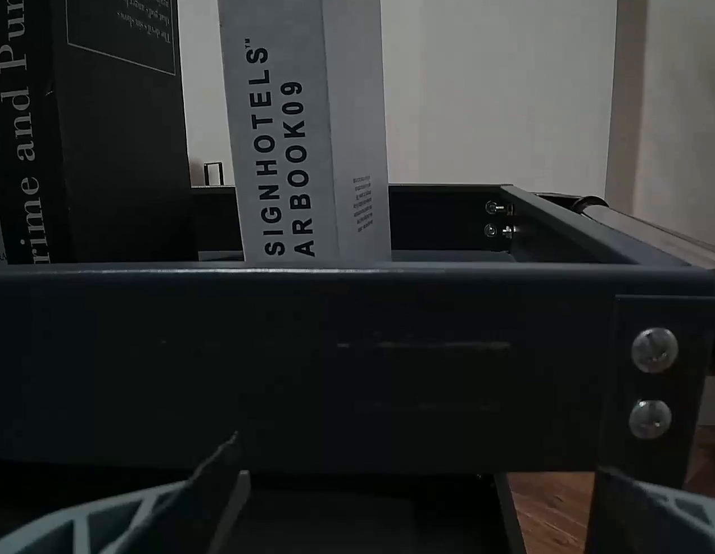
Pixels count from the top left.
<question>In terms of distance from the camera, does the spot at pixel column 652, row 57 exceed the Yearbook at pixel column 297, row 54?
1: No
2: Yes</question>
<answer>2</answer>
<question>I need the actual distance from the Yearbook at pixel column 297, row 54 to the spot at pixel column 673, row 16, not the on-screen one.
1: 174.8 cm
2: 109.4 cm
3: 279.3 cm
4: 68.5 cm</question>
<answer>1</answer>
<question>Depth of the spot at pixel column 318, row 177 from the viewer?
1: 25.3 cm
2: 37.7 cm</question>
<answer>1</answer>
